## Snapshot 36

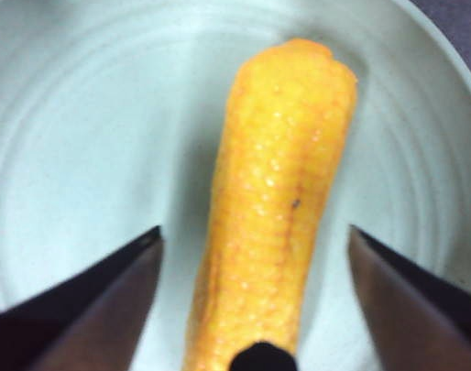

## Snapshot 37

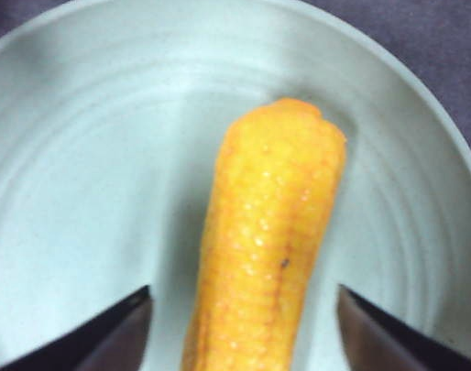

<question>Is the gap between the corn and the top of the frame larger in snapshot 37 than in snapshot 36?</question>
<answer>yes</answer>
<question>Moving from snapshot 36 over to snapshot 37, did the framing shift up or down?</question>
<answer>up</answer>
